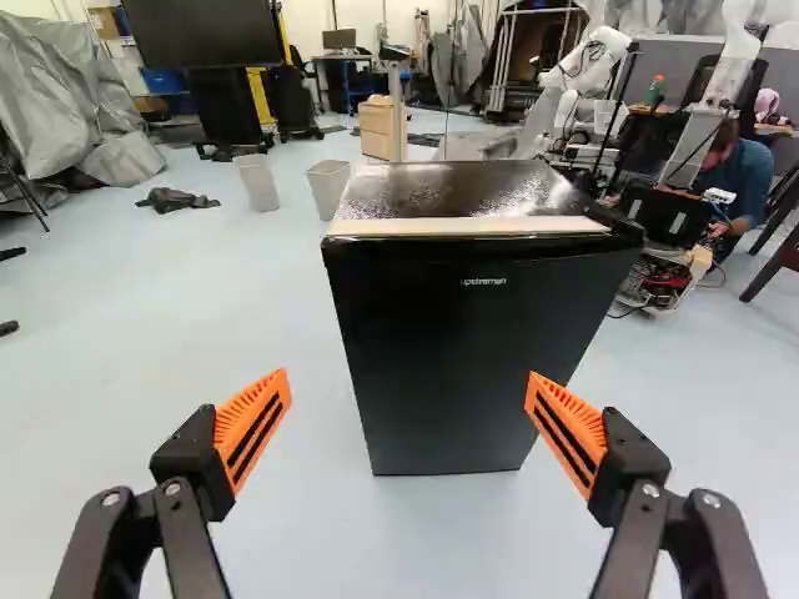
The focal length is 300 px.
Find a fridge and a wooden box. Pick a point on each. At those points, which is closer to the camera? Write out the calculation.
Fridge: pixel (462, 301), depth ≈ 48.3 cm
Wooden box: pixel (377, 131), depth ≈ 344.6 cm
Compare the depths: 48.3 < 344.6
Closer to the camera: fridge
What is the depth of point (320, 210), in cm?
235.8
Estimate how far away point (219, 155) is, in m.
3.843
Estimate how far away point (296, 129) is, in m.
4.564
